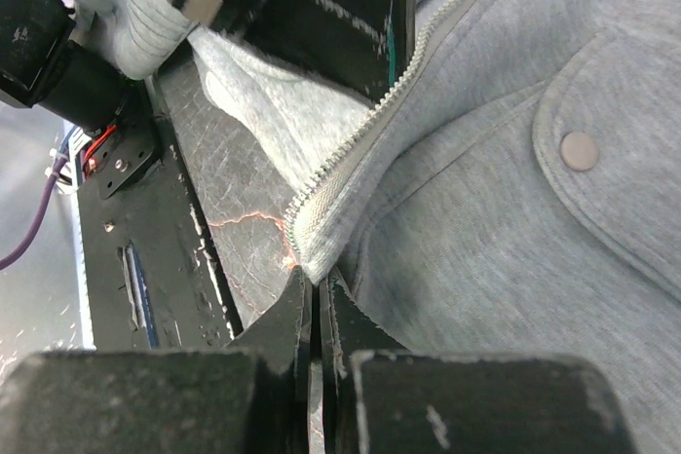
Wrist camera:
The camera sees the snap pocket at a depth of 16 cm.
